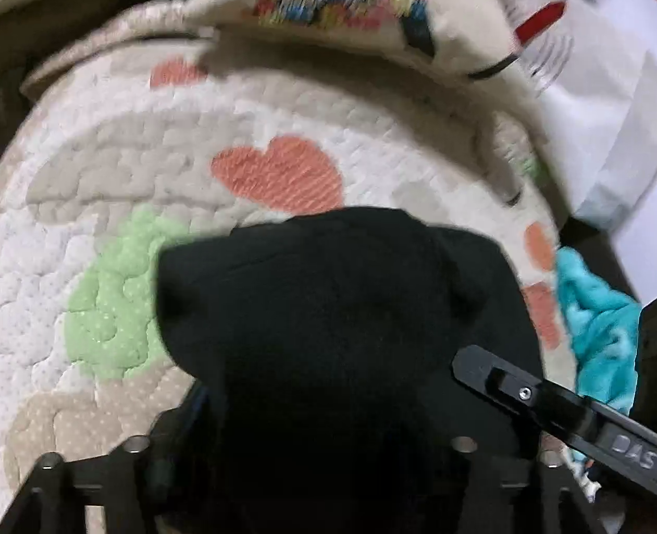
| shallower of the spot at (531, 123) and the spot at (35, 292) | The spot at (35, 292). |
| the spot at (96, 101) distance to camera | 16.2 centimeters. |
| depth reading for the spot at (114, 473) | 5.3 centimeters. |
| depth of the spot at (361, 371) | 10.7 centimeters. |
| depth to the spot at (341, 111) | 25.8 centimeters. |
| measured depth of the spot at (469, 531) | 4.5 centimeters. |
